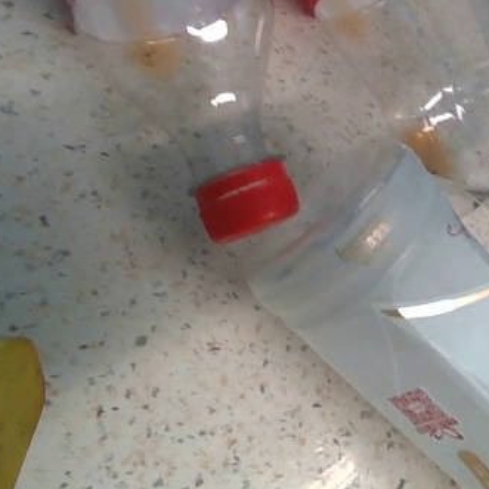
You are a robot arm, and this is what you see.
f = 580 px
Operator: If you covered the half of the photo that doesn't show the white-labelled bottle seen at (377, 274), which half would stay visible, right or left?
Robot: right
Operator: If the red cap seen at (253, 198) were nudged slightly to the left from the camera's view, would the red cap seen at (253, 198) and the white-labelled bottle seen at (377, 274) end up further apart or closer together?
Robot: further apart
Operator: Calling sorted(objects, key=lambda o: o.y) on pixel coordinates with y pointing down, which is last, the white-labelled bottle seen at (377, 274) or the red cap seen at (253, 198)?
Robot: the white-labelled bottle
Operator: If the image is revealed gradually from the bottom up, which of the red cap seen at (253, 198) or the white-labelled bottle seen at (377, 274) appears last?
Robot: the red cap
